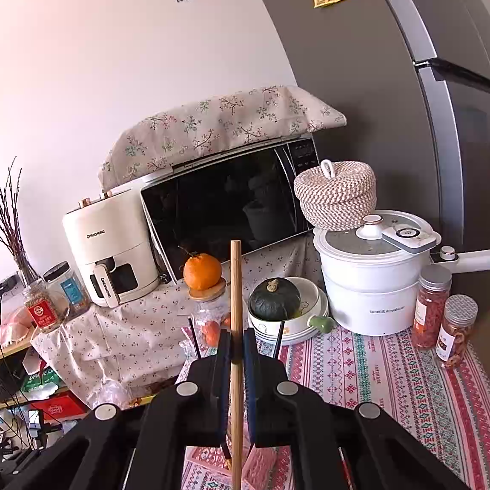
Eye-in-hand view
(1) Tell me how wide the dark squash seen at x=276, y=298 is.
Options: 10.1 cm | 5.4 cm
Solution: 10.1 cm
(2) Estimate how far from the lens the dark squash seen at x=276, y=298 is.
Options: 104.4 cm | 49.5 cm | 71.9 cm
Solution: 49.5 cm
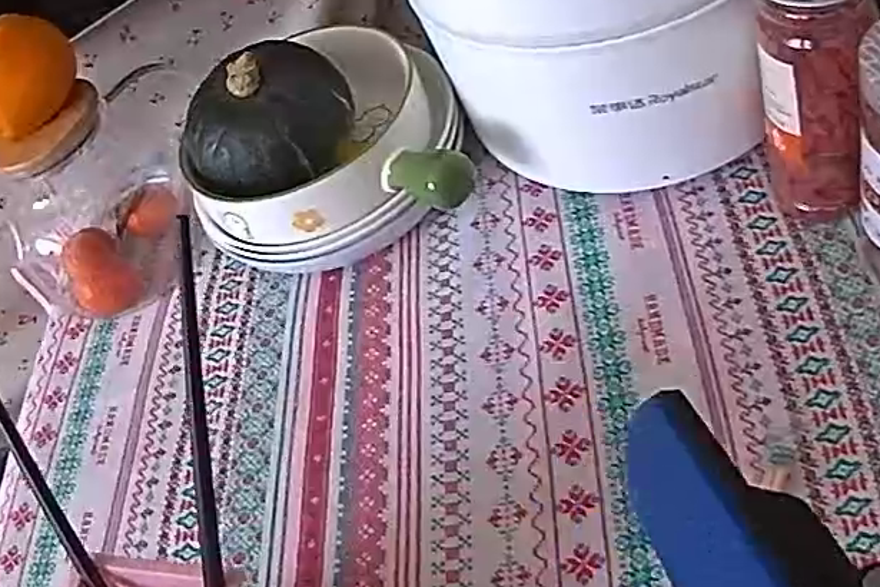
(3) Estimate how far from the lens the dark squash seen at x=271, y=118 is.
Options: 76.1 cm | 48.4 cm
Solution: 48.4 cm
